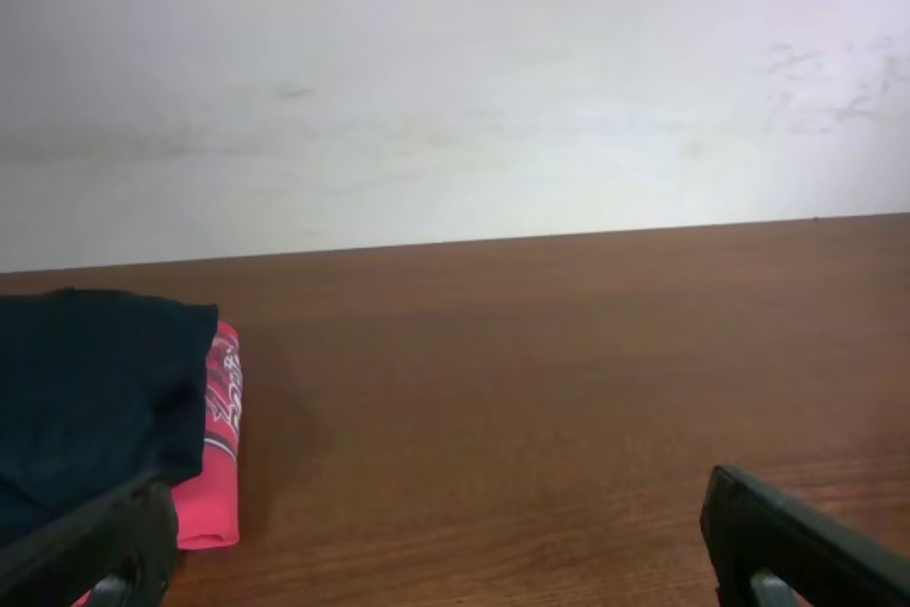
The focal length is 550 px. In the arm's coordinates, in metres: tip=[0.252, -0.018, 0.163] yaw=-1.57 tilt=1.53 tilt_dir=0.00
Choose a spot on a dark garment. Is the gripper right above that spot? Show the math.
Dark garment: pixel (54, 380)
Where the gripper would land: below the image
Error right in the image ~ -0.193 m
Error up in the image ~ 0.150 m
Image right, in the arm's axes = (cos(yaw), sin(yaw)) = (cos(-1.57), sin(-1.57)) = (0.001, -1.000)
Image up, in the arm's axes = (-sin(yaw), cos(yaw)) = (1.000, 0.001)
Move = error right * image right + error up * image up = -0.193 * (0.001, -1.000) + 0.150 * (1.000, 0.001) = (0.150, 0.193) m
Goal = tip + move = (0.252, -0.018) + (0.150, 0.193) = (0.402, 0.175) m
Distance to move = sqrt(0.150**2 + 0.193**2) = 0.244 m
Lined up (within 0.02 m)? 0.244 >= 0.02, so no
